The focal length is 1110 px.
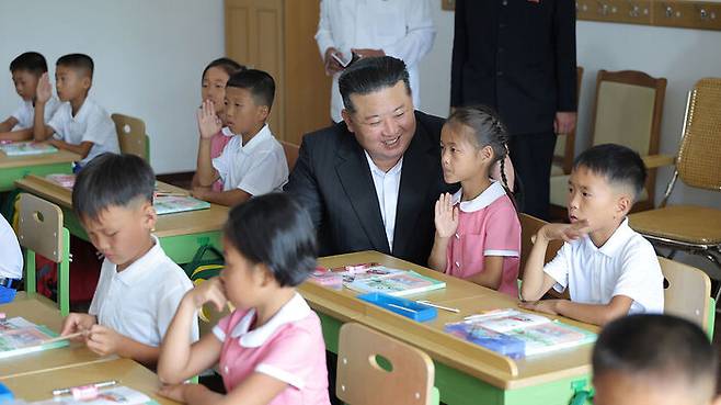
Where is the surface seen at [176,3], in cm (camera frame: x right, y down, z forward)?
(-126, -136, 766)

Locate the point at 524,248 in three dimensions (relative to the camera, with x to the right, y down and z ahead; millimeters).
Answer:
(488, 137, 3320)

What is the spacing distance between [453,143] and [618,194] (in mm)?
585

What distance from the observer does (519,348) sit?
2.33 meters

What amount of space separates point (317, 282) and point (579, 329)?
0.72m

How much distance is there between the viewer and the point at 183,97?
7844 mm

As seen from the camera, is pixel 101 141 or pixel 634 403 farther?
pixel 101 141

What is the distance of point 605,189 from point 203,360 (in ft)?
3.73

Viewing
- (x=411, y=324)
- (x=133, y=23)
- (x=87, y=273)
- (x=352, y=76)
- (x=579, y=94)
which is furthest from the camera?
(x=133, y=23)

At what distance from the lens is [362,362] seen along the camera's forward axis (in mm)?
2223

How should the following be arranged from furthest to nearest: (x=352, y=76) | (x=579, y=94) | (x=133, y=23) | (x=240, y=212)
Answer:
1. (x=133, y=23)
2. (x=579, y=94)
3. (x=352, y=76)
4. (x=240, y=212)

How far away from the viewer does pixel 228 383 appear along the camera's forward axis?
83.8 inches

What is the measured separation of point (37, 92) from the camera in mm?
5820

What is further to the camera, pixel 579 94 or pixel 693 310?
pixel 579 94

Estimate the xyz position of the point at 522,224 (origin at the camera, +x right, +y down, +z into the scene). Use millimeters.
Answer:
(486, 66, 3350)

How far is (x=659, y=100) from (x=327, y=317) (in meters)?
3.10

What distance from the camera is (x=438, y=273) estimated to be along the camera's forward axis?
3.04 m

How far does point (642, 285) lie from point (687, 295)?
6.9 inches

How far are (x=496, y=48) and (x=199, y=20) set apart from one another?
133 inches

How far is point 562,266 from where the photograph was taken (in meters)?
2.91

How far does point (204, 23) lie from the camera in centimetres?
782

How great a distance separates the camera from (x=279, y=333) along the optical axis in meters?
2.05
